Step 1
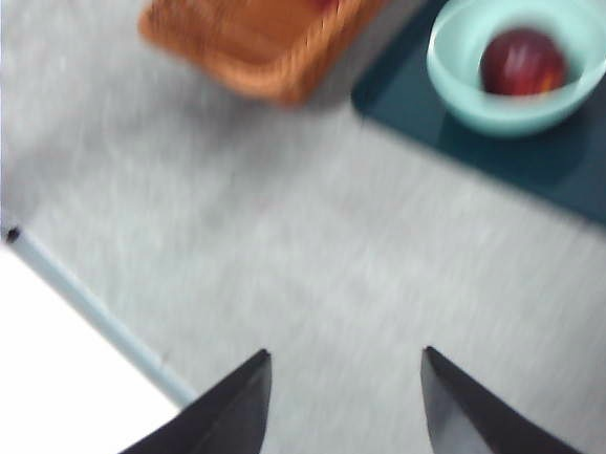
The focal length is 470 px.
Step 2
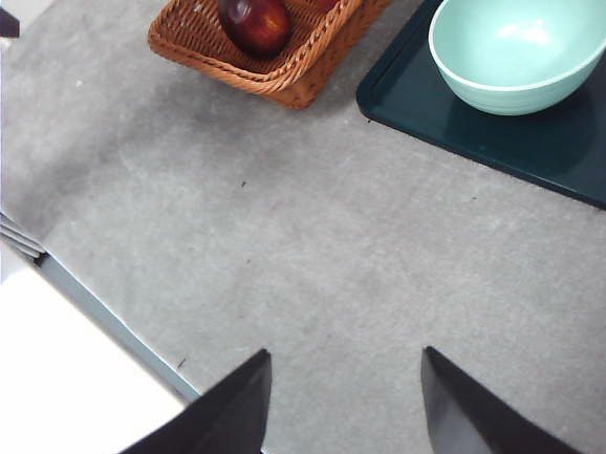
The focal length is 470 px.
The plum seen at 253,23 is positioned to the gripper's left.
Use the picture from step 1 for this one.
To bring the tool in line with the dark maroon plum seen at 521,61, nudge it right.
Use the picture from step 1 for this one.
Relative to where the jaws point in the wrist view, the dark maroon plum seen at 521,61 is 75 mm up.
